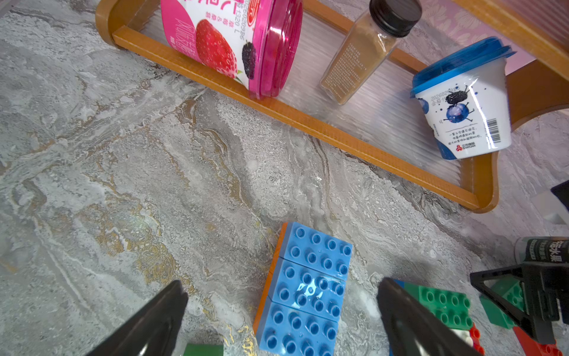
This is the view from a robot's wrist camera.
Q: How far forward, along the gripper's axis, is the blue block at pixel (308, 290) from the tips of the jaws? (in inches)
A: ~1.9 in
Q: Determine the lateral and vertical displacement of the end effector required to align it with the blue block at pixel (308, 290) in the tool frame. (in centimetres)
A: Right: 2.2 cm / down: 7.3 cm
